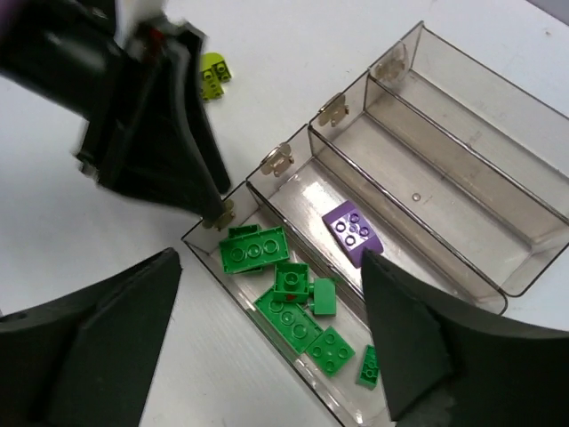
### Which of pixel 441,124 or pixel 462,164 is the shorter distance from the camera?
pixel 462,164

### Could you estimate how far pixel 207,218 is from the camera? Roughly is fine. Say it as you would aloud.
twenty-six centimetres

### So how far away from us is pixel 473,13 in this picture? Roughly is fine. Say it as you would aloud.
forty-one centimetres

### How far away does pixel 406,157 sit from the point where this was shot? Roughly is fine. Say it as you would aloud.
thirty-seven centimetres

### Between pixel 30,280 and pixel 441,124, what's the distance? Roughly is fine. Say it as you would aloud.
fifty centimetres

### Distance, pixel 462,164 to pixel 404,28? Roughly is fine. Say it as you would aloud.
twenty-one centimetres

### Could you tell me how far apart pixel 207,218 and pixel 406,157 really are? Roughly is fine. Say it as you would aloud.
twenty-three centimetres

